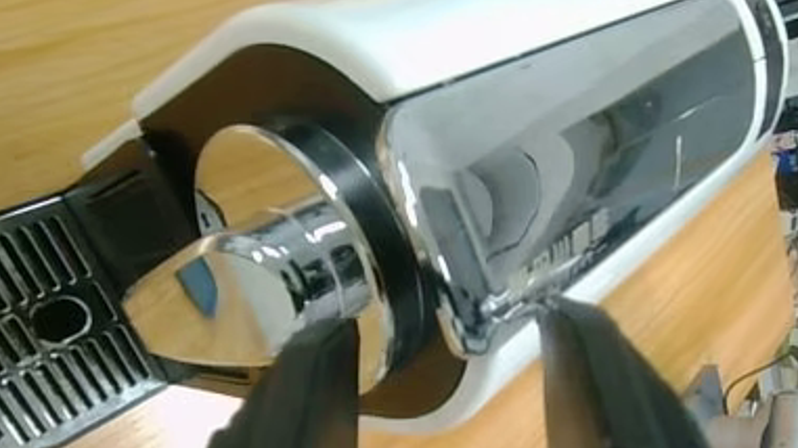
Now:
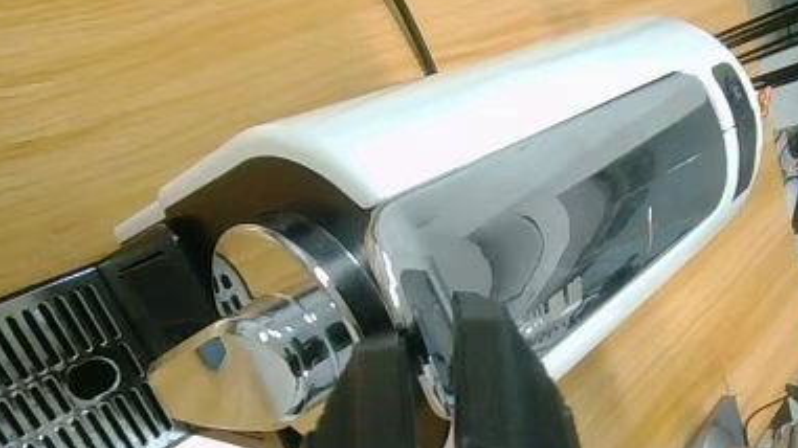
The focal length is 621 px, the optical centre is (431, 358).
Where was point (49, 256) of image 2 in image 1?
[8, 184]
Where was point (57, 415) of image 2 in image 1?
[22, 358]
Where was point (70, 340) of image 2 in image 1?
[34, 276]
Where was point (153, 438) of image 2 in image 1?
[129, 387]
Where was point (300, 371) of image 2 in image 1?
[301, 301]
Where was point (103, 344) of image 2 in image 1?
[72, 282]
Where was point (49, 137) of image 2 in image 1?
[10, 51]
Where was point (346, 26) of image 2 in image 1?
out of view
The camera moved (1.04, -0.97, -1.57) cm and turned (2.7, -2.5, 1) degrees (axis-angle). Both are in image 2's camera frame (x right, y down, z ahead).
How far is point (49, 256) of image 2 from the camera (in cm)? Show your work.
Same point in image 1: (8, 184)
Lens distortion: small
With the camera's turn undone = (8, 184) rotated by (-2.7, 2.5, -1) degrees = (48, 226)
Shift in y = 226 − 256 = -30 px
Pixels from centre = 226 − 358 = -132 px
Depth = (focal length × move down − pixels from centre × move ahead) ÷ shift = (621 × (-0.97) − (-132) × (-1.57)) ÷ (-30) = (-602.37 − 207.24) ÷ (-30) = -809.61 ÷ (-30) = 27.0 cm
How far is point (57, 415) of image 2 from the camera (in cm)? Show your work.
Same point in image 1: (22, 358)
Lens distortion: small
With the camera's turn undone = (22, 358) rotated by (-2.7, 2.5, -1) degrees = (60, 394)
Shift in y = 394 − 415 = -21 px
Pixels from centre = 394 − 358 = 36 px
Depth = (focal length × move down − pixels from centre × move ahead) ÷ shift = (621 × (-0.97) − 36 × (-1.57)) ÷ (-21) = (-602.37 − (-56.52)) ÷ (-21) = -545.85 ÷ (-21) = 26.0 cm
